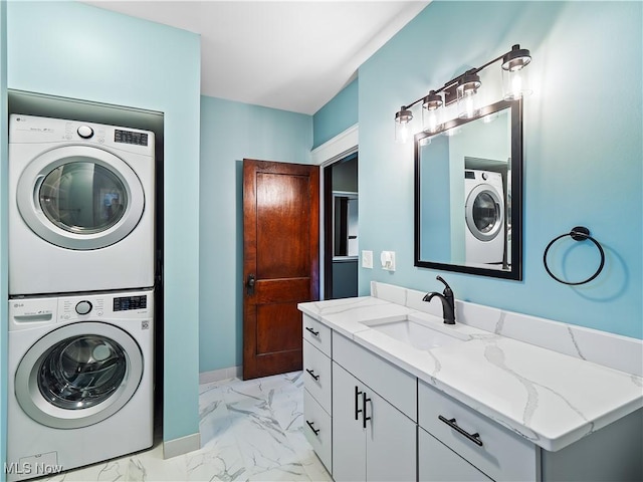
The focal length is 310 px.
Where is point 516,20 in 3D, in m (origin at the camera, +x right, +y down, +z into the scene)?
(0.79, -0.89, 1.25)

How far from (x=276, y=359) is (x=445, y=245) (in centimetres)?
202

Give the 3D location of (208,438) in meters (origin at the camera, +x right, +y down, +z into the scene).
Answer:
(-0.72, 1.26, 1.99)

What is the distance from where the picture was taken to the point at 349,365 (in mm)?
1369

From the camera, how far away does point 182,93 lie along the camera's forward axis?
1870 mm

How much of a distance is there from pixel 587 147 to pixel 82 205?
2343 mm

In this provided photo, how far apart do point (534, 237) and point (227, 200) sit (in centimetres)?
243

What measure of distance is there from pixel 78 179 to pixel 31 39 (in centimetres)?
71

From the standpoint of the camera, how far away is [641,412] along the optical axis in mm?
896

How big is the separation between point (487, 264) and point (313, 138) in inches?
92.9

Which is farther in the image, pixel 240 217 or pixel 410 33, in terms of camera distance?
pixel 240 217

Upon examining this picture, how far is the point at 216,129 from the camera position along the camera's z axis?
285 cm

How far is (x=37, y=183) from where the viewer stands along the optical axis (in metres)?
1.59

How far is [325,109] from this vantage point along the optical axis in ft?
9.89

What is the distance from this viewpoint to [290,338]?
3.01 m

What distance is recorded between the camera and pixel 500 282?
52.5 inches

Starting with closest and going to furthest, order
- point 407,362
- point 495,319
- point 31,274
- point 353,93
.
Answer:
point 407,362 < point 495,319 < point 31,274 < point 353,93

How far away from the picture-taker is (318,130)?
3.14 meters

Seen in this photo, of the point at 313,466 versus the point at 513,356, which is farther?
the point at 313,466

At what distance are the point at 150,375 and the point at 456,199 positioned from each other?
1.96 m

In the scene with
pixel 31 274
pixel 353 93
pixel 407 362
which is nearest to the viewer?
pixel 407 362

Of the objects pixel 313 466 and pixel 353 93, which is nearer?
pixel 313 466

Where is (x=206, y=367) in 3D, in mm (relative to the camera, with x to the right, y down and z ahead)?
(-1036, 1135, 2795)
